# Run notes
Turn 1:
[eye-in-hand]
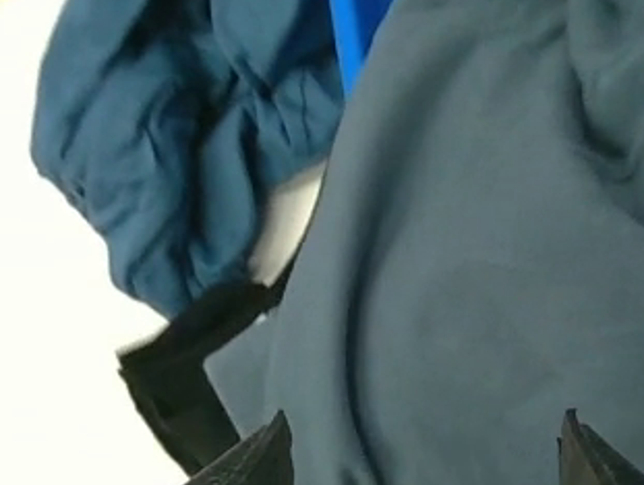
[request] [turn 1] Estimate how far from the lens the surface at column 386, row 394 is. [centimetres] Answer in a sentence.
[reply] The camera sees the surface at column 386, row 394 at a depth of 22.5 centimeters.
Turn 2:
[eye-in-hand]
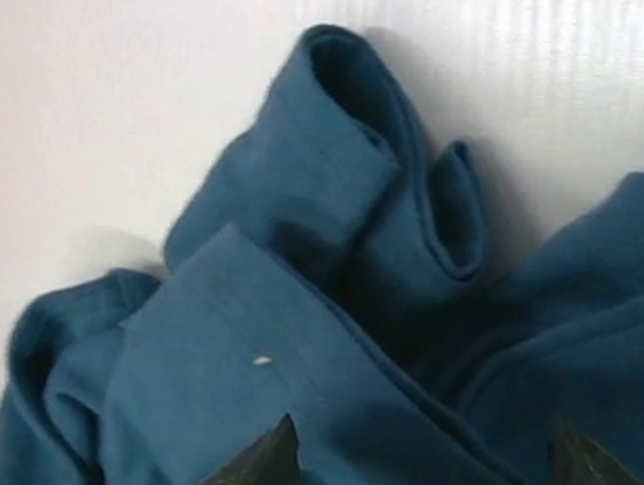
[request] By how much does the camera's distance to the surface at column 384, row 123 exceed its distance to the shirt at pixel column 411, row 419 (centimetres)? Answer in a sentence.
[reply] The depth of the surface at column 384, row 123 exceeds that of the shirt at pixel column 411, row 419 by 3.0 centimeters.
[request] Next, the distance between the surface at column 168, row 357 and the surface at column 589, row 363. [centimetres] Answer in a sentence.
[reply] A string stretched from the surface at column 168, row 357 to the surface at column 589, row 363 would measure 10.2 centimeters.
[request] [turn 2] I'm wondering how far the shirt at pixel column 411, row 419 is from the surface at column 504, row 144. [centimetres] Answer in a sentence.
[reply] The distance separating the surface at column 504, row 144 and the shirt at pixel column 411, row 419 is roughly 6.9 centimeters.
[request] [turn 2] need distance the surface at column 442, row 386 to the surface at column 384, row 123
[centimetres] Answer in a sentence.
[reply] Taking depth into account, the surface at column 442, row 386 and the surface at column 384, row 123 are 6.3 centimeters apart.
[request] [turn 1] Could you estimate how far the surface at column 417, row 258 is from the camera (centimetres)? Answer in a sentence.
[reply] The photo places the surface at column 417, row 258 at a depth of 23.0 centimeters.
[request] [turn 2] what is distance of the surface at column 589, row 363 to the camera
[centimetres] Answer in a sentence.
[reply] Measured from the camera, the surface at column 589, row 363 is 16.0 centimeters away.
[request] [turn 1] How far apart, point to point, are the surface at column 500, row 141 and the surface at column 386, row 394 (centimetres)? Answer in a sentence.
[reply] distance from the surface at column 500, row 141 to the surface at column 386, row 394 is roughly 7.9 centimeters
